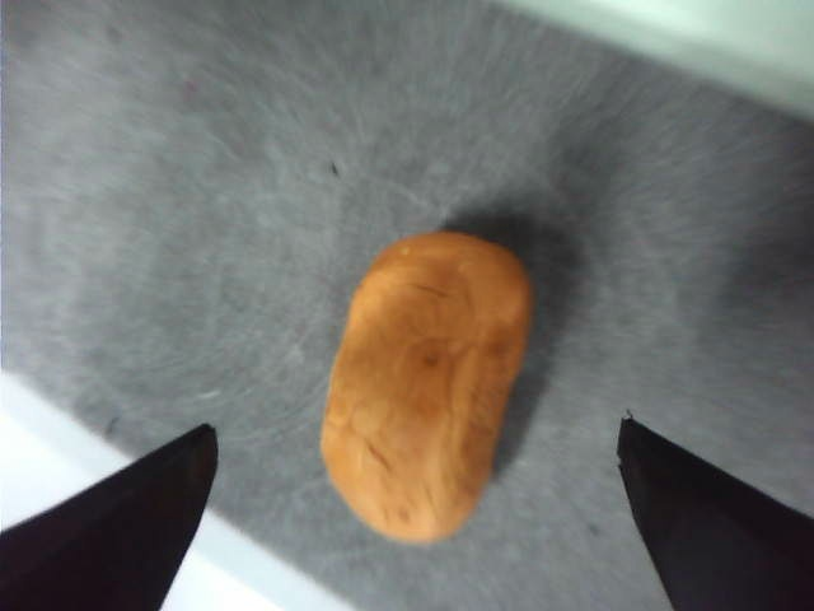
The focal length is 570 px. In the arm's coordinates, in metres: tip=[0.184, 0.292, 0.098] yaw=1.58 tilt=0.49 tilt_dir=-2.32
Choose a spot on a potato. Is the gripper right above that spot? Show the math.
Potato: at (426, 383)
Going straight down, the gripper lands at: (450, 419)
Gap right in the image: about -0.007 m
Gap up in the image: about 0.008 m
Image right, in the arm's axes = (cos(yaw), sin(yaw)) = (cos(1.58), sin(1.58)) = (-0.009, 1.000)
Image up, in the arm's axes = (-sin(yaw), cos(yaw)) = (-1.000, -0.009)
Move = gap right * image right + gap up * image up = -0.007 * (-0.009, 1.000) + 0.008 * (-1.000, -0.009) = (-0.008, -0.007) m
Goal = tip + move = (0.184, 0.292) + (-0.008, -0.007) = (0.176, 0.285) m
Length of the move = sqrt((-0.008)^2 + (-0.007)^2) = 0.011 m
Lined up (within 0.02 m)? 0.011 < 0.02, so yes
